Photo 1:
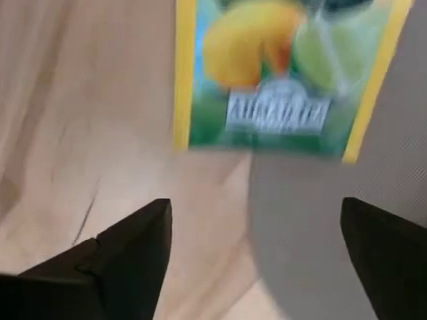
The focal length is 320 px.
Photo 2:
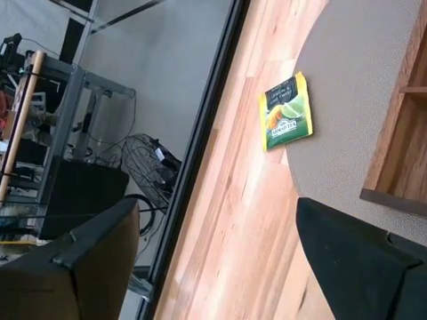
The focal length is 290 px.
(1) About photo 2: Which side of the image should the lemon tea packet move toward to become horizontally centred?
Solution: Left.
